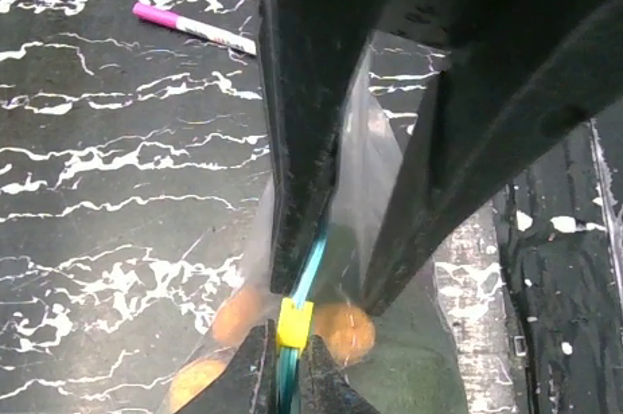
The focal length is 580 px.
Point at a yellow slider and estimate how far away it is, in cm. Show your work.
Location: (294, 324)
Endpoints: (289, 347), (297, 305)
Span in pixels = sqrt((297 - 289)^2 + (347 - 305)^2) = 43 px
Actual span ≈ 1.0 cm
Depth = focal length * actual span / span in pixels = 580 * 1.0 / 43 = 13.5 cm
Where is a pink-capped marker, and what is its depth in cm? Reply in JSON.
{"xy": [194, 26], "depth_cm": 47.6}
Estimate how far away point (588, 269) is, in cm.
40.5
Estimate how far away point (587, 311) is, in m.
0.397
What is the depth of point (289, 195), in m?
0.133
